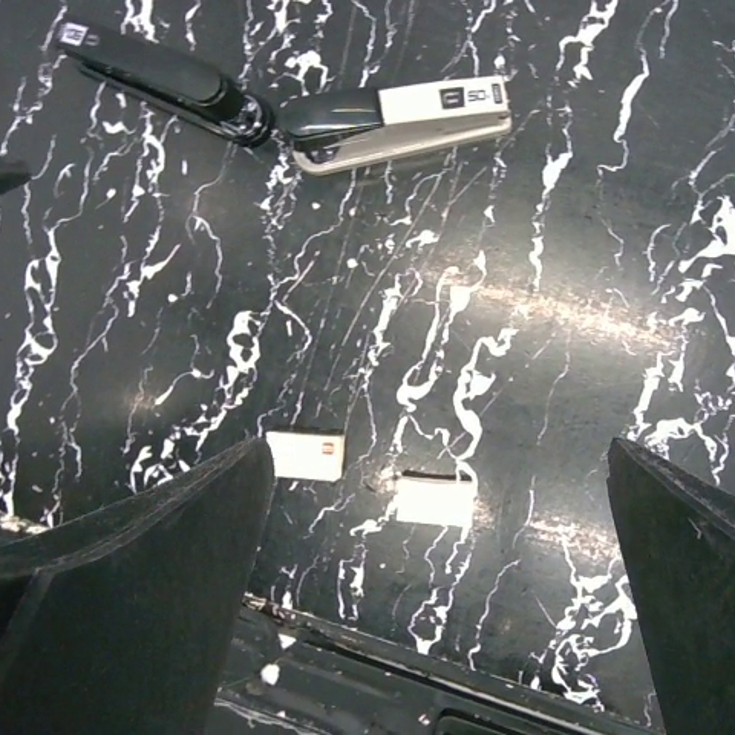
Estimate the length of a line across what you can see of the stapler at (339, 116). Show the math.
True span ≈ 28.5 cm
Endpoints: (108, 85), (495, 137)
Apparent span = √((495 − 108)² + (137 − 85)²) = 390 px
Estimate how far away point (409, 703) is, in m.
0.44
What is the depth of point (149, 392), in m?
0.44
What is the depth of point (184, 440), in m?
0.44
